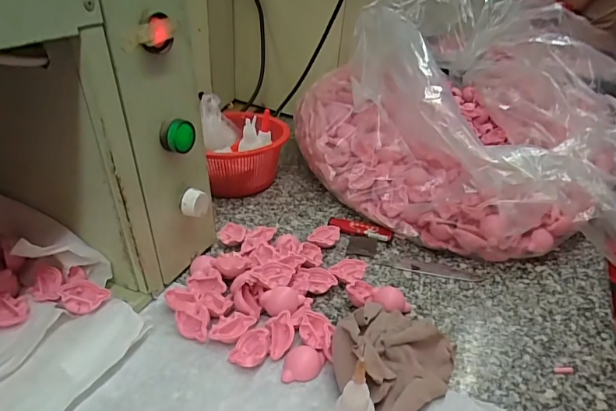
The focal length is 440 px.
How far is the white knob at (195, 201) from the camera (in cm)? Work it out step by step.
Endpoints: (180, 202), (210, 202)
True size ≈ 2.8 cm
Size in pixels = 210 - 180 = 30 px
Depth = focal length * true size / size in pixels = 440 * 2.8 / 30 = 41.1 cm
